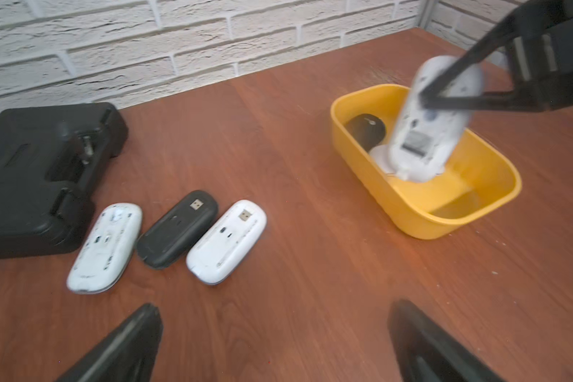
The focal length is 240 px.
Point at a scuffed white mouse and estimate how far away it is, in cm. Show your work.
Pixel: (106, 248)
Endpoints: (86, 239), (129, 260)
Apparent size = √((129 − 86)² + (260 − 239)²) = 48 px
True size ≈ 5.9 cm
Distance from the camera = focal length × true size / apparent size = 240 × 5.9 / 48 = 29.5 cm
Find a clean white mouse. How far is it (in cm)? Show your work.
Pixel: (227, 243)
Endpoints: (211, 227), (244, 256)
Apparent size = √((244 − 211)² + (256 − 227)²) = 44 px
True size ≈ 5.4 cm
Distance from the camera = focal length × true size / apparent size = 240 × 5.4 / 44 = 29.5 cm
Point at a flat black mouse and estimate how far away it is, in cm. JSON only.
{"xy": [178, 229], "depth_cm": 30.7}
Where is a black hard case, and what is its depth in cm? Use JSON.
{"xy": [10, 180], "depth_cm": 31.1}
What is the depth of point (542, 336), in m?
0.257
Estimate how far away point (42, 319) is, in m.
0.275
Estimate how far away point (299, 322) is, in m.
0.268
